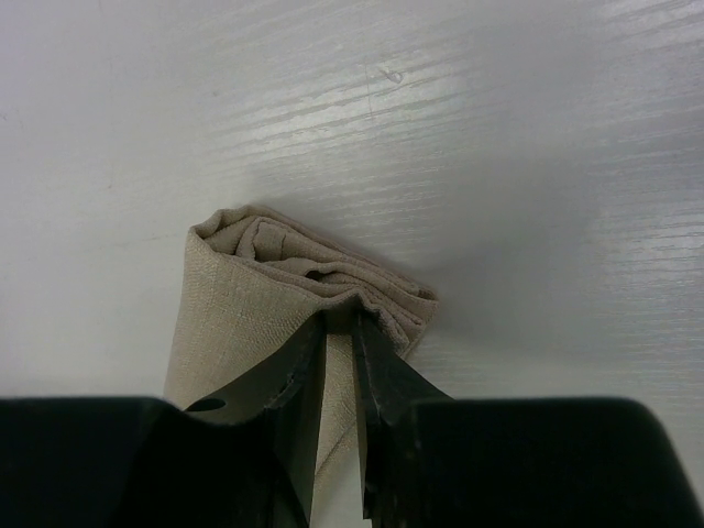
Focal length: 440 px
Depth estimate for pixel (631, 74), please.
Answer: around 4.1 inches
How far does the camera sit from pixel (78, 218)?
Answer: around 7.5 inches
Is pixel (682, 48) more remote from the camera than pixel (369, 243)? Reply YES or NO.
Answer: NO
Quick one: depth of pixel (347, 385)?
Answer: around 6.1 inches
